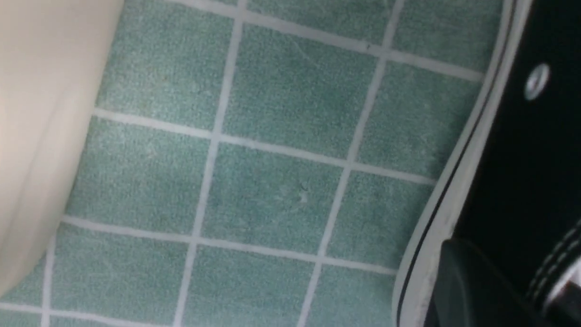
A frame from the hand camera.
How far does point (463, 264) lie from the point of view of this shot?
Answer: That's 3.7 inches.
How far does the camera sit from point (335, 256)?
Answer: The camera is 6.5 inches from point (335, 256).
Say the depth of point (314, 273).
Answer: Maybe 6.6 inches.
closer to camera: point (473, 242) or point (334, 71)?
Answer: It's point (473, 242).
